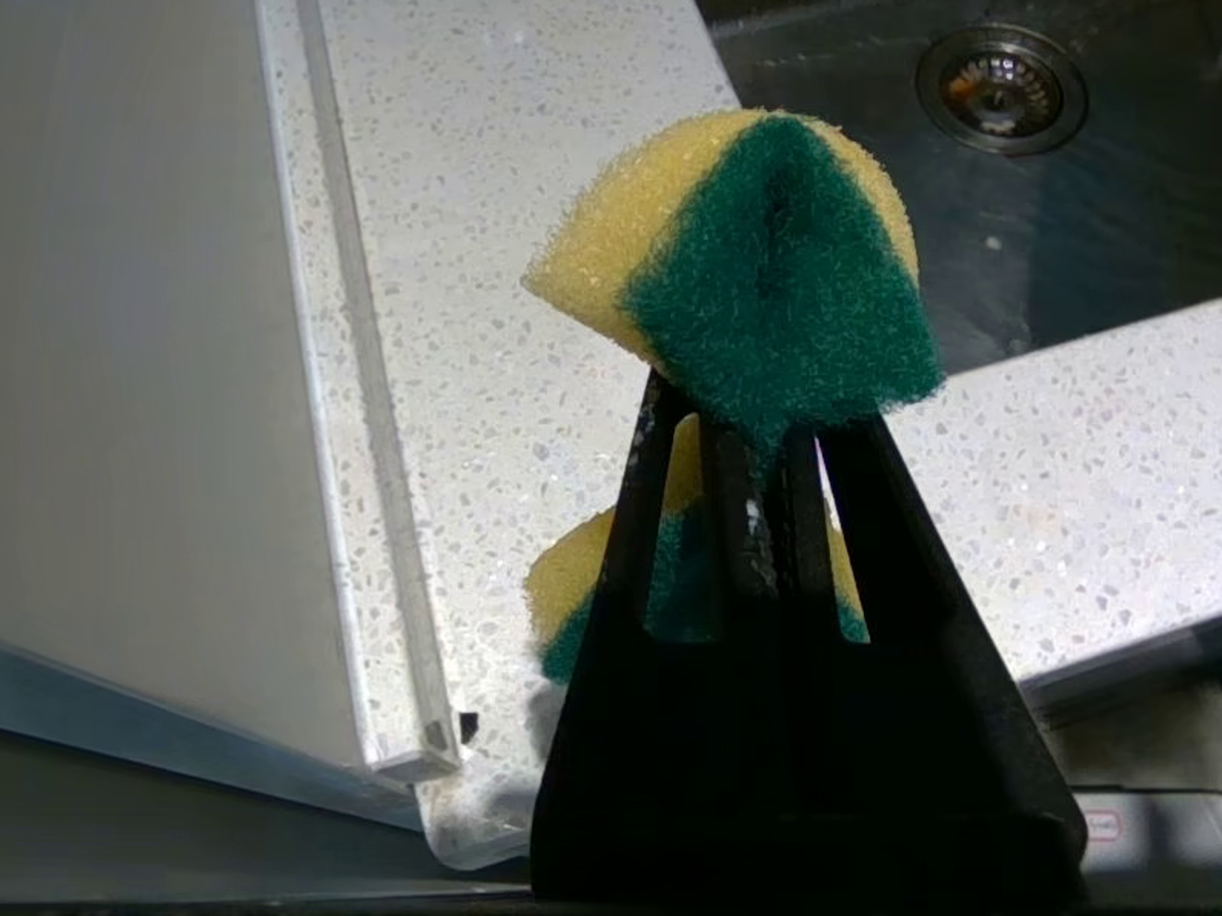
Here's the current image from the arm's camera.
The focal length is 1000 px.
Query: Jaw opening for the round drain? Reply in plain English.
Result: Around 0.117 m across.
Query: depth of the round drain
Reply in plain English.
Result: 0.696 m or so.
